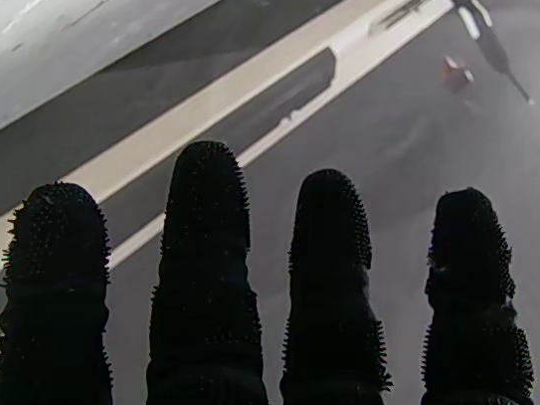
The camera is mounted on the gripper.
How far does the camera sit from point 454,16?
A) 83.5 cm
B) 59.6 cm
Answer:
A) 83.5 cm
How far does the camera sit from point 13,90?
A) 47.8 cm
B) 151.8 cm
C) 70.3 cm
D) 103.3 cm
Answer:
A) 47.8 cm
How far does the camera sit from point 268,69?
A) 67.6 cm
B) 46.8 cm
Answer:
A) 67.6 cm
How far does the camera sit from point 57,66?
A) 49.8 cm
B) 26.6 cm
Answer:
A) 49.8 cm
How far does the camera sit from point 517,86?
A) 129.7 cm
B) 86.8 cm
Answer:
B) 86.8 cm
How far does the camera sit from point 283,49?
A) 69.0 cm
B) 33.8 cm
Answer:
A) 69.0 cm
